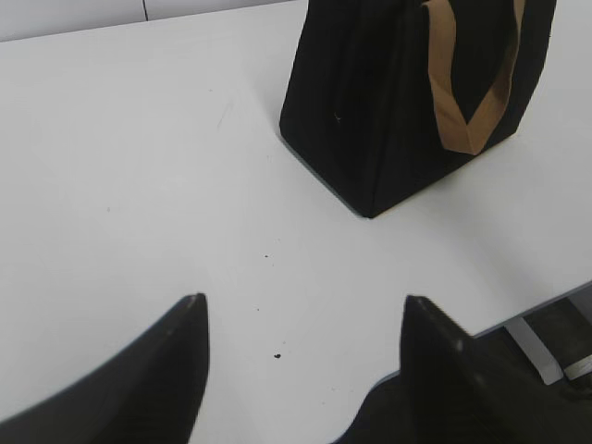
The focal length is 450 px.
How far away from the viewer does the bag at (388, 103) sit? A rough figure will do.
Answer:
370 mm
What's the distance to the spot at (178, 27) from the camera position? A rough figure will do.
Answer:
644 mm
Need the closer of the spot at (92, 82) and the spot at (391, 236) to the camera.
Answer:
the spot at (391, 236)
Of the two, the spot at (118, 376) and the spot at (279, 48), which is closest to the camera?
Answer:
the spot at (118, 376)
